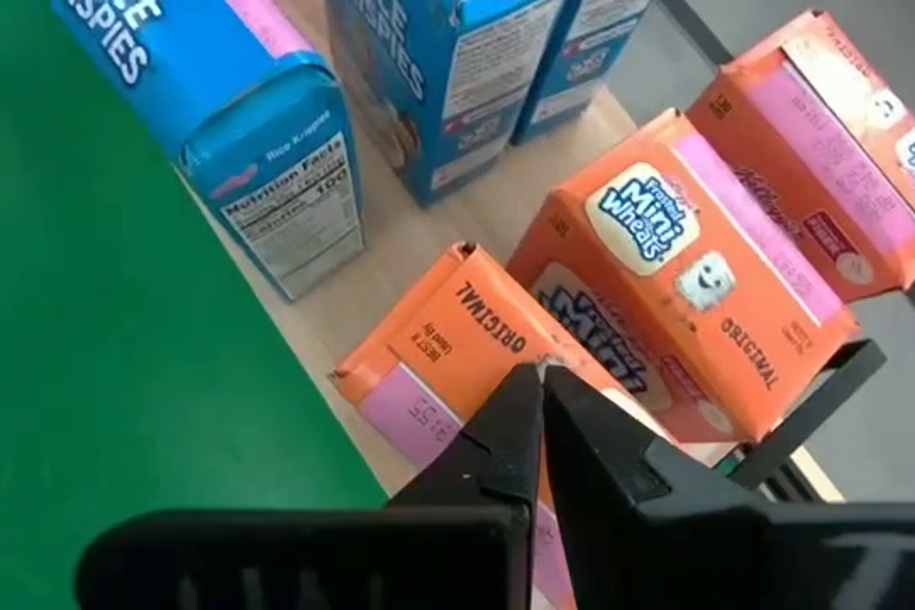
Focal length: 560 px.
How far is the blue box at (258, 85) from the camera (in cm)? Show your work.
True size ≈ 3.8 cm
Edges: (169, 156), (309, 46)
Size in pixels = √((309 - 169)² + (156 - 46)²) = 178 px
Depth = focal length × true size / size in pixels = 560 × 3.8 / 178 = 12.0 cm
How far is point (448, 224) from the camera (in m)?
0.25
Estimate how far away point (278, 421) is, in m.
0.35
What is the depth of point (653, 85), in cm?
147.5
